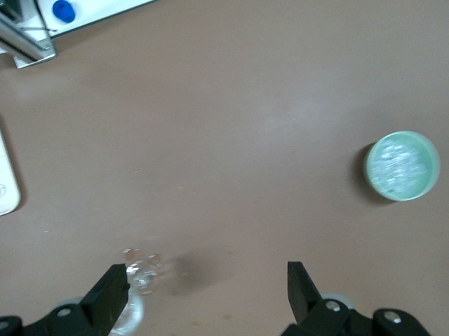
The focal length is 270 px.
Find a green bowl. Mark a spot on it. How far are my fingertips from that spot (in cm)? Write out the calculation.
Where the fingertips would meet: pixel (208, 267), depth ~ 16.4 cm
Green bowl: pixel (403, 161), depth ~ 53.6 cm
Ahead = object depth - fingertip depth = 53.6 - 16.4 = 37.2 cm
Right of the fingertips ~ 36.3 cm
Down from the fingertips ~ -7.5 cm
Total distance = sqrt(ahead**2 + right**2 + down**2) = sqrt(37.2**2 + 36.3**2 + (-7.5)**2) = 52.5 cm
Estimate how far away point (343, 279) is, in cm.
57.3
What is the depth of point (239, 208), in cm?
57.1
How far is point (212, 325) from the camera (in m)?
0.57
